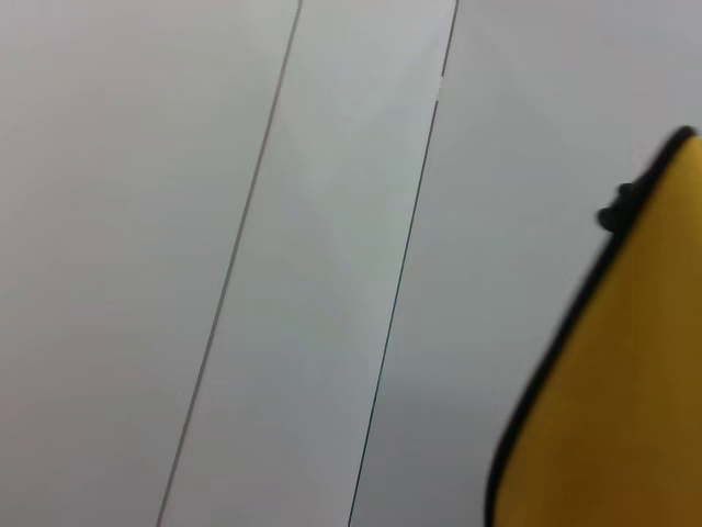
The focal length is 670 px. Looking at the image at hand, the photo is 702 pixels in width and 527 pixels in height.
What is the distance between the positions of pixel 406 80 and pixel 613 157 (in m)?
0.293

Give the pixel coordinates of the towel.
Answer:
[626, 384]

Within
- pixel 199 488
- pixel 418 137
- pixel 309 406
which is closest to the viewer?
pixel 199 488

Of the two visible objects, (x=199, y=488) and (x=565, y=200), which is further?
(x=565, y=200)

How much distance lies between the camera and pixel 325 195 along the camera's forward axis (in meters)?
0.747

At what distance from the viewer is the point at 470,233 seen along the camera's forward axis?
0.924 metres

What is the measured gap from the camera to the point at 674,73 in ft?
2.949

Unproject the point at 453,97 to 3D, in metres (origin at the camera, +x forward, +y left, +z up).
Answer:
(0.983, -0.161, 0.249)

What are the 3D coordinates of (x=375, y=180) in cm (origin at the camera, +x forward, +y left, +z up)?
(85.1, -4.1, 11.0)

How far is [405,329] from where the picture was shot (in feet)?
3.000

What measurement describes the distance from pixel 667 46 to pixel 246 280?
67.1 cm

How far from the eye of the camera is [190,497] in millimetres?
598

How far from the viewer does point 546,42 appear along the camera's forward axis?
963 mm

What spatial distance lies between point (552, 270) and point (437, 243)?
0.157 metres

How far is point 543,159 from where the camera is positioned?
3.021 feet

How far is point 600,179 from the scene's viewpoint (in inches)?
35.10

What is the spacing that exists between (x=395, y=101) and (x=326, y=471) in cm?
47.6

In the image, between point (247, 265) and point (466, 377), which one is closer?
point (247, 265)
